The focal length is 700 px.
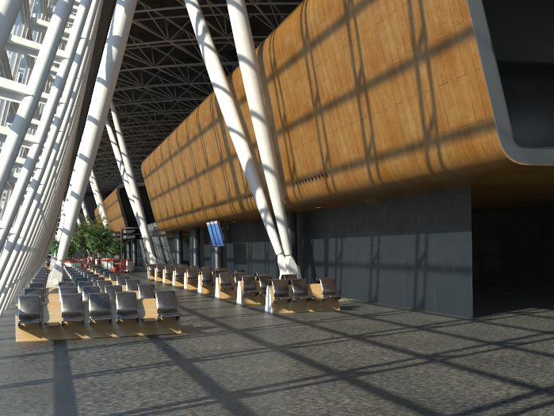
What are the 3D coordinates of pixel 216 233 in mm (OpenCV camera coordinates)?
(-2948, 1229, 34039)

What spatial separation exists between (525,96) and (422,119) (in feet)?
30.6

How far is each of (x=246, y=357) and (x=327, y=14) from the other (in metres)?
9.51

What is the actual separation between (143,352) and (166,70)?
176 ft

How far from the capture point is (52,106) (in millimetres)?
8595

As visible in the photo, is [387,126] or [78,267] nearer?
[387,126]

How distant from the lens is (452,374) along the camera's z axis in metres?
9.22

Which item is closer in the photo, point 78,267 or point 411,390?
point 411,390

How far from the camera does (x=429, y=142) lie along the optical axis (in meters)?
14.3

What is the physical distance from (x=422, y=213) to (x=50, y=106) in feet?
39.0

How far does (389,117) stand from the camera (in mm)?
15599

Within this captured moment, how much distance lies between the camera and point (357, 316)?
17.0 m

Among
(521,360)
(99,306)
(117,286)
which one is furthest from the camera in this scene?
(117,286)

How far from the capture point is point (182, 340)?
13.0 meters

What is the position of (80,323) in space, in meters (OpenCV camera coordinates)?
(-3.91, 2.29, 13.56)

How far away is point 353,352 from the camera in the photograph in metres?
11.3

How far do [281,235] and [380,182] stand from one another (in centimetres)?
663

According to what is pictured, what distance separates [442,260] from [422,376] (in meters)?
8.69

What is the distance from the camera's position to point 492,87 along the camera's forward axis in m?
12.4

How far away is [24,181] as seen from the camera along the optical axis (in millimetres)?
8438

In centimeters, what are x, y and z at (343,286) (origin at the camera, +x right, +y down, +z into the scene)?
(219, 262, 2314)

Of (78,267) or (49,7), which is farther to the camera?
(78,267)

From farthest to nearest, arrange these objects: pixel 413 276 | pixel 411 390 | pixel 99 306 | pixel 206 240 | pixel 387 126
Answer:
pixel 206 240
pixel 413 276
pixel 387 126
pixel 99 306
pixel 411 390
